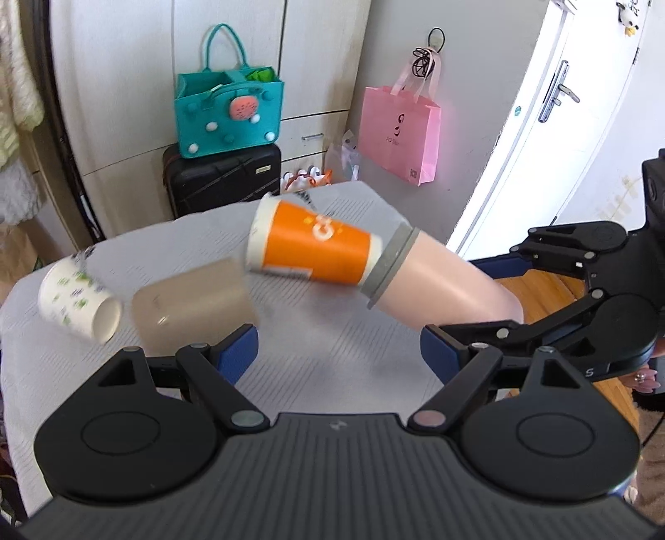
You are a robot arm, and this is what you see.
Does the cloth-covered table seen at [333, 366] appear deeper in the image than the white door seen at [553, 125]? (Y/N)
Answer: N
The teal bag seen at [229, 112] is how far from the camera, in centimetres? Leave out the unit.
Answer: 70.6
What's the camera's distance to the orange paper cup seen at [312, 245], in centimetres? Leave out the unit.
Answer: 31.3
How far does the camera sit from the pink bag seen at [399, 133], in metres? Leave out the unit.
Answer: 0.925
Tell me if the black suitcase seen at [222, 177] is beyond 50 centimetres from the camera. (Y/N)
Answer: Y
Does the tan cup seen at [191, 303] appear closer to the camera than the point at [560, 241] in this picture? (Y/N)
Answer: N
